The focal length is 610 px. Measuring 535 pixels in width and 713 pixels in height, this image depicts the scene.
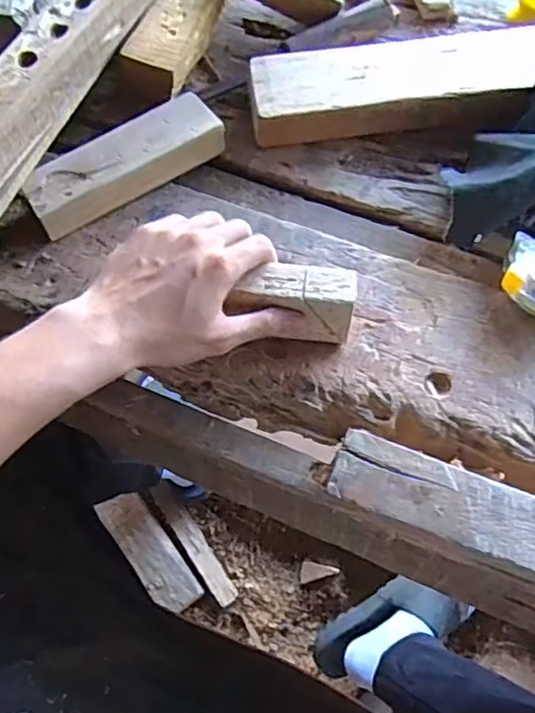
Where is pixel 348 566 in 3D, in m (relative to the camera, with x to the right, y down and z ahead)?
(0.134, 0.351, 1.017)

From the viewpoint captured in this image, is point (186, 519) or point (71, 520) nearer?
point (71, 520)

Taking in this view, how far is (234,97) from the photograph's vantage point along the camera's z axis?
0.566m

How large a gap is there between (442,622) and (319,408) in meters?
0.645

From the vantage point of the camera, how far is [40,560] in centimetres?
50.0

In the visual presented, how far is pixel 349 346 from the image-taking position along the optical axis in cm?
45.4

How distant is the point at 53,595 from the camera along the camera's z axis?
49.0cm

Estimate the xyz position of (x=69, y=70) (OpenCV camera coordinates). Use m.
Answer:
(-0.159, -0.228, 0.477)

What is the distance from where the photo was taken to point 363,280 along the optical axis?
48.3 centimetres

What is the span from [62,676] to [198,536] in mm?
609

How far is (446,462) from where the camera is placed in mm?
431

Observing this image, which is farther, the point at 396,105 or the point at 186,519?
the point at 186,519

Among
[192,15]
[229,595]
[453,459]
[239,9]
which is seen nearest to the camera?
[453,459]

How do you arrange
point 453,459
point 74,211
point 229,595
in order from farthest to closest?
point 229,595 → point 74,211 → point 453,459

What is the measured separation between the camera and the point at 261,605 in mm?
1020

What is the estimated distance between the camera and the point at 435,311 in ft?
1.551

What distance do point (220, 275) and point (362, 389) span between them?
136mm

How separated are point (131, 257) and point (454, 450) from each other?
0.259 m

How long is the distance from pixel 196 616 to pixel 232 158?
781 mm

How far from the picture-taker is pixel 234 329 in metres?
0.398

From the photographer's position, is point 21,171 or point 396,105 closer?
point 21,171

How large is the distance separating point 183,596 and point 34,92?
2.648 ft

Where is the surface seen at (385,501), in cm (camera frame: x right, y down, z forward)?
(7.7, 9.5, 40.1)
